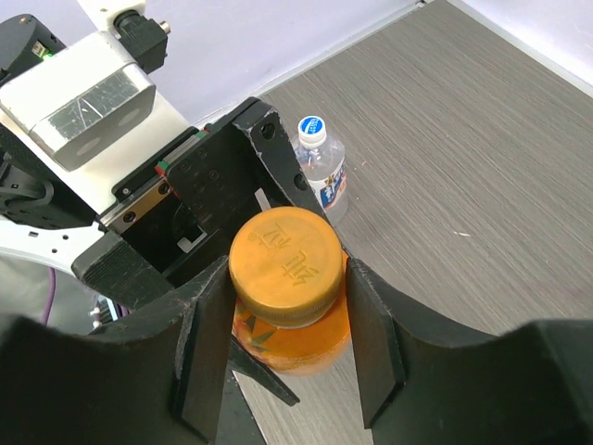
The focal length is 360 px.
1. Give the straight-line distance between the orange bottle and the tool tip.
0.027 m
